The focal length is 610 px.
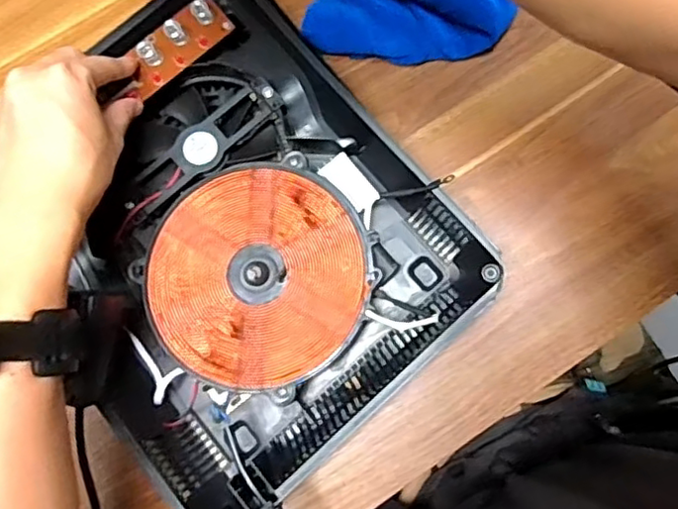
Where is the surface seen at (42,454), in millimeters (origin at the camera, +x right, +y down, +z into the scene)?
(-150, 100, 352)

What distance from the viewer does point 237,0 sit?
49.3 centimetres

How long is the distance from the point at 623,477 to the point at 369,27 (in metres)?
0.370

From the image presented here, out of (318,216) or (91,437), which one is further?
(91,437)

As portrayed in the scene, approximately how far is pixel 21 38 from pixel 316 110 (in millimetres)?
270

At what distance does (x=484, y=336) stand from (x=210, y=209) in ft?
0.746

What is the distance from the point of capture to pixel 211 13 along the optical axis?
0.473 metres

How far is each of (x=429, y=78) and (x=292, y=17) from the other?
0.127 meters

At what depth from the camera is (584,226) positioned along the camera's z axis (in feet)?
1.560

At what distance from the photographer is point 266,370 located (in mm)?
441

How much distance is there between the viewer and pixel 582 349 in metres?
0.460

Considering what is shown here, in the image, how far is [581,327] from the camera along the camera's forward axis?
462 millimetres

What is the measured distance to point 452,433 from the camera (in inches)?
18.59

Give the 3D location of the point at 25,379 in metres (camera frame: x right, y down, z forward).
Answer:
(-0.158, 0.062, 0.348)

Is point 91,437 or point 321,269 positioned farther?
point 91,437

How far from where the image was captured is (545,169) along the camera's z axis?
48.2 cm

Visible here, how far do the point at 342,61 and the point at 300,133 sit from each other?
0.079 meters

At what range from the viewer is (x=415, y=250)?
0.468 metres

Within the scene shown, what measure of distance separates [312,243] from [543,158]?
203mm

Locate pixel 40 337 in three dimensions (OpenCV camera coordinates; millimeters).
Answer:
(-156, 41, 355)
